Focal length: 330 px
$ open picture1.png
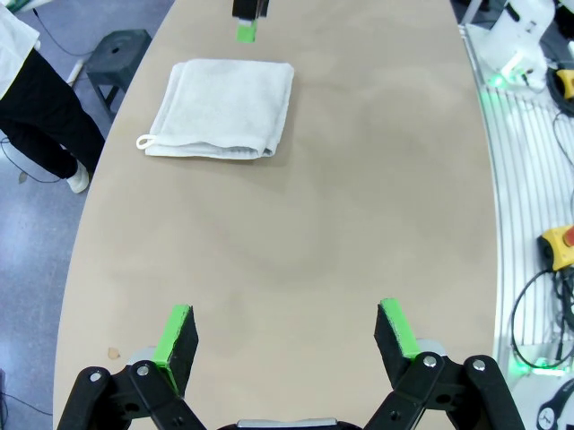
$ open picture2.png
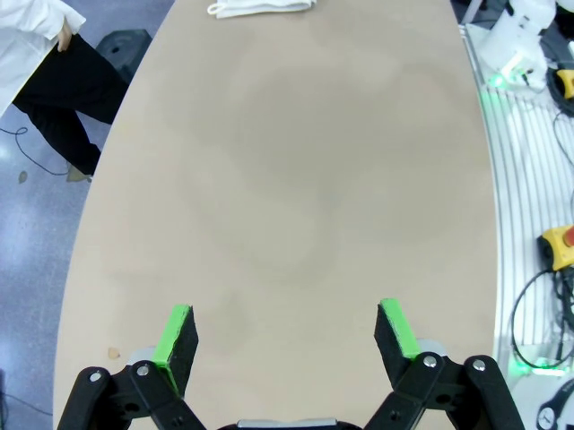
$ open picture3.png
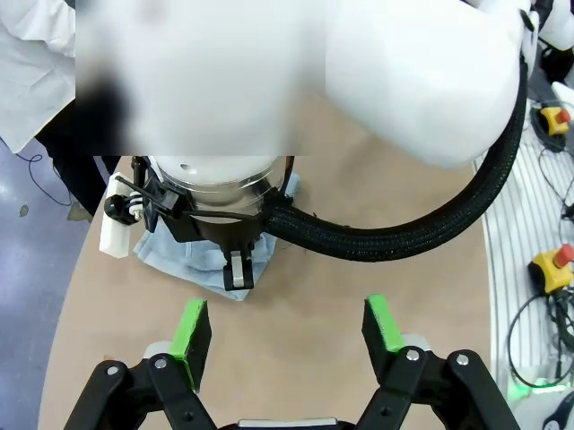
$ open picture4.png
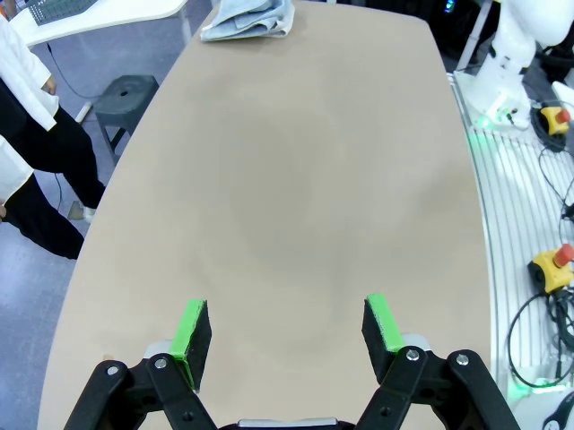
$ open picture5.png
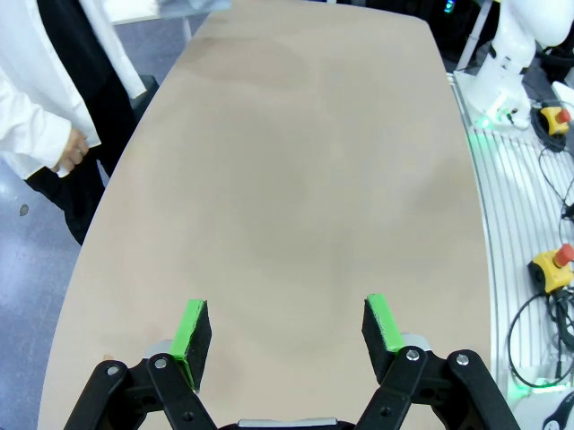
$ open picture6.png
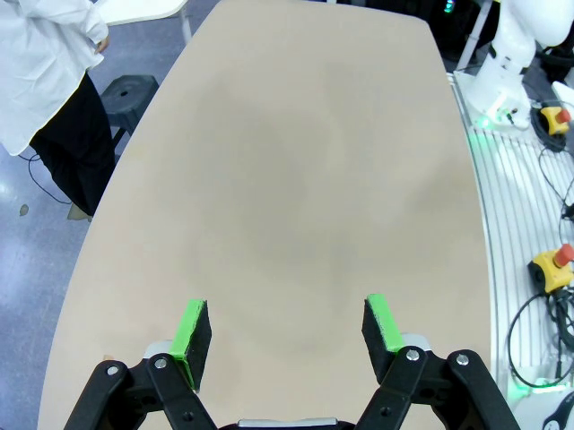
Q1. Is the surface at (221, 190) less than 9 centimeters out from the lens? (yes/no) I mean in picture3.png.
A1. No

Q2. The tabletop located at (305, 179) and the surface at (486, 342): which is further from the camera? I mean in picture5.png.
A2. tabletop located at (305, 179)

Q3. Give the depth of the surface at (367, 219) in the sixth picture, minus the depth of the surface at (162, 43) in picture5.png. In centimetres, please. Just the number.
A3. -174.4

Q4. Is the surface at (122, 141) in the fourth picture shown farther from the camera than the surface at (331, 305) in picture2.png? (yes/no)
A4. Yes

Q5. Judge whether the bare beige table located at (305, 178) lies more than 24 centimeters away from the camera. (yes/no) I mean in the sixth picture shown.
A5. Yes

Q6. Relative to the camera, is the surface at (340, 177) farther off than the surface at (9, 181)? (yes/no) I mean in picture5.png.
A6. No

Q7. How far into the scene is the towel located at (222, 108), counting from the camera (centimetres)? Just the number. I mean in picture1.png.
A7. 46.0

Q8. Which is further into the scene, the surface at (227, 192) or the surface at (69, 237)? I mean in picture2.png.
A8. surface at (69, 237)

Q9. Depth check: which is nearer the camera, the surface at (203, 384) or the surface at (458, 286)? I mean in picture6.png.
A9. surface at (203, 384)

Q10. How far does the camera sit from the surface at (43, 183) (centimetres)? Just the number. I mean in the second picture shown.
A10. 143.8

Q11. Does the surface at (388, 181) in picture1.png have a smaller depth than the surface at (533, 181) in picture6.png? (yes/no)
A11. Yes

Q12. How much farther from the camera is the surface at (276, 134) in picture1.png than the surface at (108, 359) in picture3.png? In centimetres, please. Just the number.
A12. 9.2

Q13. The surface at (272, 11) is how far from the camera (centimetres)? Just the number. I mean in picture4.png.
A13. 64.0

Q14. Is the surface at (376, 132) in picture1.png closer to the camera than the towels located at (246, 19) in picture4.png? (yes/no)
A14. Yes

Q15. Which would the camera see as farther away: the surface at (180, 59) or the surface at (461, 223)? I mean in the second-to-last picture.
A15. surface at (180, 59)

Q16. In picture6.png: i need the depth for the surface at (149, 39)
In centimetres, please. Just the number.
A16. 223.8

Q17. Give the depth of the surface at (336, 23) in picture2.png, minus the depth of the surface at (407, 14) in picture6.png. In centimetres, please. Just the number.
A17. -99.4

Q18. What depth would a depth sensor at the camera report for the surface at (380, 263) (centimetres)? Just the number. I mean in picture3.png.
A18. 41.6

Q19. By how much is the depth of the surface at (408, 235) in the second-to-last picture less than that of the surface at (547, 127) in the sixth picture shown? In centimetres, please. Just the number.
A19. 29.0

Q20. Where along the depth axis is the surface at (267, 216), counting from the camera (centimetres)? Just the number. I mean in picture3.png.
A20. 19.6

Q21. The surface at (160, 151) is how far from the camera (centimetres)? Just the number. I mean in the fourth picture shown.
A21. 50.7

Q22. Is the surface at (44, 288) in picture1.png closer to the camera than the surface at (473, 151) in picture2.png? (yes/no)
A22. No

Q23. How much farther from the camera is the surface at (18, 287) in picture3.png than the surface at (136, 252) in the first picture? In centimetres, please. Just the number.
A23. 87.7

